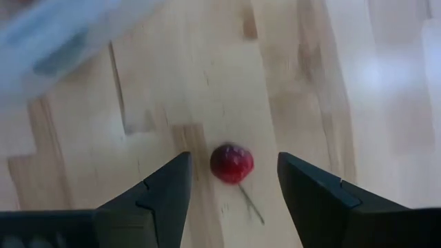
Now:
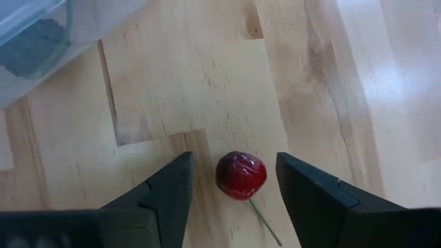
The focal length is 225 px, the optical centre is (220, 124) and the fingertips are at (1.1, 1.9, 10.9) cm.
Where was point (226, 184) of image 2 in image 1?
[219, 171]
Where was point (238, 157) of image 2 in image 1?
[231, 149]
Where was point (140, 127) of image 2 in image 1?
[145, 118]
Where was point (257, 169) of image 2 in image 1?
[247, 158]
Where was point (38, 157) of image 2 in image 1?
[56, 144]
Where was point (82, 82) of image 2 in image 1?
[94, 78]
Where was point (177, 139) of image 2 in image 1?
[177, 131]
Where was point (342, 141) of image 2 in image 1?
[323, 135]
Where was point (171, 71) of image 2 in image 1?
[173, 69]
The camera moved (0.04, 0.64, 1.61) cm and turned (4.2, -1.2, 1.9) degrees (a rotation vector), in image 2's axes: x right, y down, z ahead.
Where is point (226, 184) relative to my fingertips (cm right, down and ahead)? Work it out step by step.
Same point in image 1: (219, 171)
Lens distortion: small
Without the rotation = (219, 171) rotated by (-4.2, 1.2, -1.9) degrees = (226, 188)
Disparity in y = 188 - 184 = 4 px, too small to triangulate
Depth ≈ 10.7 cm
Right of the camera = (x - centre x) * depth / focal length = (226 - 220) * 10.7 / 225 = 0.3 cm
Down from the camera = (y - centre y) * depth / focal length = (184 - 124) * 10.7 / 225 = 2.9 cm
From the fingertips = (right, down, depth) - fingertips = (0.3, 2.9, 10.7) - (1.1, 1.9, 10.9) = (-0.8, 1.0, -0.2) cm
Between the fingers? yes
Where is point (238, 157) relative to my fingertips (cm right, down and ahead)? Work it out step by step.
Same point in image 1: (231, 149)
Lens distortion: small
Without the rotation = (231, 149) rotated by (-4.2, 1.2, -1.9) degrees = (237, 165)
Disparity in y = 165 - 157 = 8 px, too small to triangulate
Depth ≈ 10.8 cm
Right of the camera = (x - centre x) * depth / focal length = (238 - 220) * 10.8 / 225 = 0.9 cm
Down from the camera = (y - centre y) * depth / focal length = (157 - 124) * 10.8 / 225 = 1.6 cm
From the fingertips = (right, down, depth) - fingertips = (0.9, 1.6, 10.8) - (1.1, 1.9, 10.9) = (-0.2, -0.3, -0.1) cm
Between the fingers? yes
